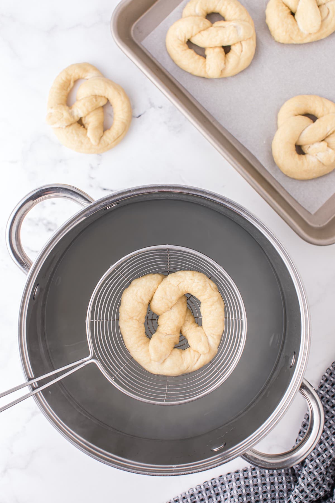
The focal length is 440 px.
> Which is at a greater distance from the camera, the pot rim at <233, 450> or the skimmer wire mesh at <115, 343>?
Probably the skimmer wire mesh.
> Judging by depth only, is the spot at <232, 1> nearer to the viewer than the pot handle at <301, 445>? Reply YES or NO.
NO
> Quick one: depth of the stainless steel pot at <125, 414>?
Approximately 48.1cm.
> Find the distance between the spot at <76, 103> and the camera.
The spot at <76, 103> sits about 51.3cm away.
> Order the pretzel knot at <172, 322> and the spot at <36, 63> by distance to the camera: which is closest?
The closer one is the pretzel knot at <172, 322>.
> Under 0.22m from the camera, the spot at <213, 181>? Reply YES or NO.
NO
